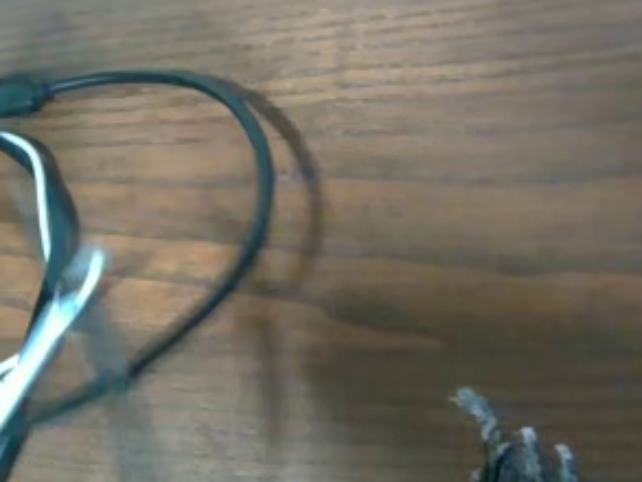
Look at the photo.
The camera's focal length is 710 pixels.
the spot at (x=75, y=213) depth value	23.3 cm
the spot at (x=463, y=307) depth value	19.8 cm
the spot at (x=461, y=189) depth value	21.2 cm
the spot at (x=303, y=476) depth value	18.7 cm
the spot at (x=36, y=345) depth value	21.0 cm
